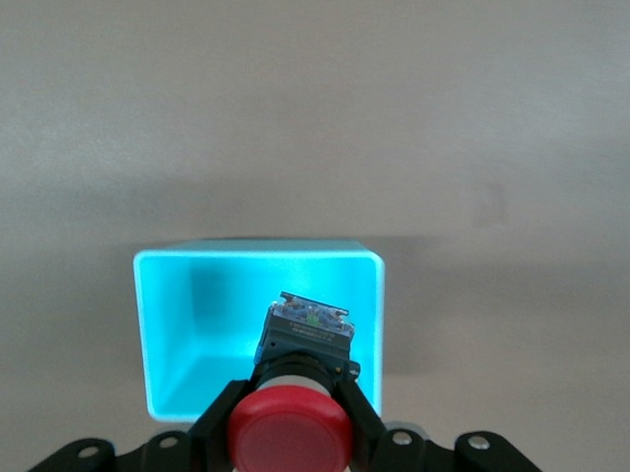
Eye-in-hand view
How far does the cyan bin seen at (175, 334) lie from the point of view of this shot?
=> 297 mm
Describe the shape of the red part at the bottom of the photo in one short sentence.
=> The red part is round, like a thick disc.
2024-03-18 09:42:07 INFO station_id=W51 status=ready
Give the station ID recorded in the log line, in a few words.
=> Station ID W51
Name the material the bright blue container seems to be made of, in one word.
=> Plastic
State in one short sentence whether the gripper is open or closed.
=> The gripper is closed around an object with a red top.
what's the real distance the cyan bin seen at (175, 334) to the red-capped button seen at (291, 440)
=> 200 mm
